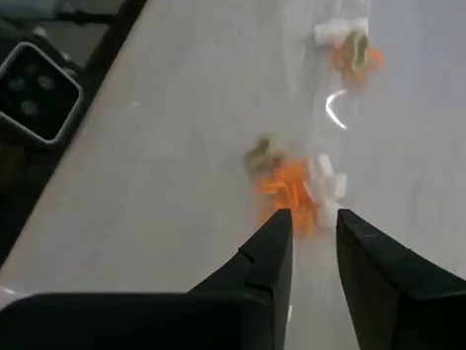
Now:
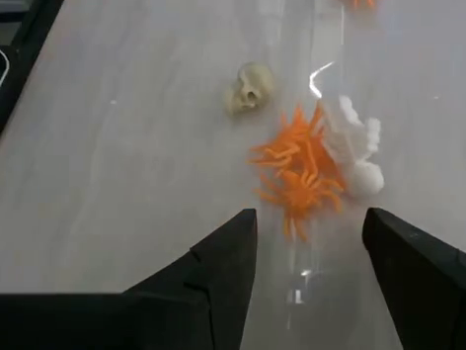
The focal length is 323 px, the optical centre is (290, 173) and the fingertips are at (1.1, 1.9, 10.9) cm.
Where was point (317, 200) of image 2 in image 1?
[296, 227]
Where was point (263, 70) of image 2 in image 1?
[274, 137]
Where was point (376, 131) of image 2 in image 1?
[343, 182]
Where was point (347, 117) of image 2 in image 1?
[323, 169]
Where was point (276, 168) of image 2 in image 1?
[267, 196]
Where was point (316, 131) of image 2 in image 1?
[301, 178]
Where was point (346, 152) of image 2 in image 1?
[319, 194]
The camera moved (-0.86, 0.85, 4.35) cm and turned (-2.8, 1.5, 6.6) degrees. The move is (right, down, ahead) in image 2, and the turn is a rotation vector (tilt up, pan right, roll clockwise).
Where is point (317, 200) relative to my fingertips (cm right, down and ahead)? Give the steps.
Match in image 1: (296, 227)
Lens distortion: small
Without the rotation = (296, 227) rotated by (2.8, -1.5, -6.6) degrees = (293, 210)
Parallax in x = 293 - 317 = -24 px
Pixels from centre = 293 - 290 = 3 px
Depth = (focal length · move right - pixels from centre · move ahead) / parallax = (323 · (-0.86) - 3 · 4.35) / (-24) = (-277.78 - 13.05) / (-24) = -290.83 / (-24) = 12.1 cm
Right of the camera = (x - centre x) · depth / focal length = (317 - 290) · 12.1 / 323 = 1.0 cm
Down from the camera = (y - centre y) · depth / focal length = (200 - 173) · 12.1 / 323 = 1.0 cm
From the fingertips = (right, down, depth) - fingertips = (1.0, 1.0, 12.1) - (1.1, 1.9, 10.9) = (-0.1, -0.9, 1.2) cm
Between the fingers? maybe
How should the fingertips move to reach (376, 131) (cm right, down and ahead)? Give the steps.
Match in image 1: (343, 182)
Lens distortion: small
Without the rotation = (343, 182) rotated by (2.8, -1.5, -6.6) degrees = (334, 161)
Parallax in x = 334 - 376 = -42 px
Pixels from centre = 334 - 290 = 44 px
Depth = (focal length · move right - pixels from centre · move ahead) / parallax = (323 · (-0.86) - 44 · 4.35) / (-42) = (-277.78 - 191.4) / (-42) = -469.18 / (-42) = 11.2 cm
Right of the camera = (x - centre x) · depth / focal length = (376 - 290) · 11.2 / 323 = 3.0 cm
Down from the camera = (y - centre y) · depth / focal length = (131 - 173) · 11.2 / 323 = -1.5 cm
From the fingertips = (right, down, depth) - fingertips = (3.0, -1.5, 11.2) - (1.1, 1.9, 10.9) = (1.9, -3.4, 0.3) cm
Between the fingers? no
